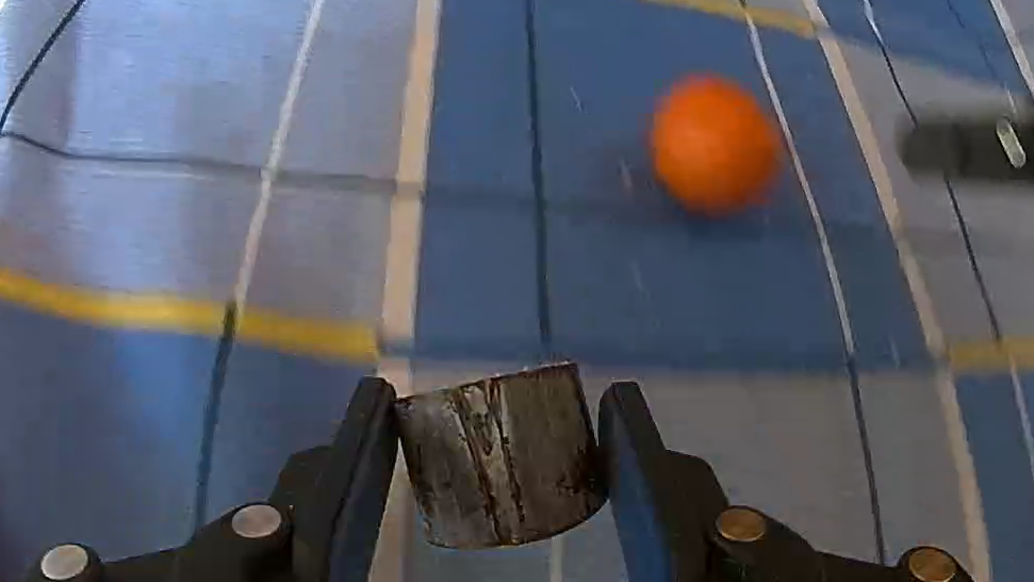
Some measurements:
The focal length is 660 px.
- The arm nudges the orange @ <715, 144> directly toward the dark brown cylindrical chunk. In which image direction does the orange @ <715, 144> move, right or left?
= left
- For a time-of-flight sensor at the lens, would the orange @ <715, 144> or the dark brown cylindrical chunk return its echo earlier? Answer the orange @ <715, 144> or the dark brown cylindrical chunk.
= the dark brown cylindrical chunk
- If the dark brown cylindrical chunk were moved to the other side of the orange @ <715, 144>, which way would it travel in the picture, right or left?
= right
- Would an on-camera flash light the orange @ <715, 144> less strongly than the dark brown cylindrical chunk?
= yes
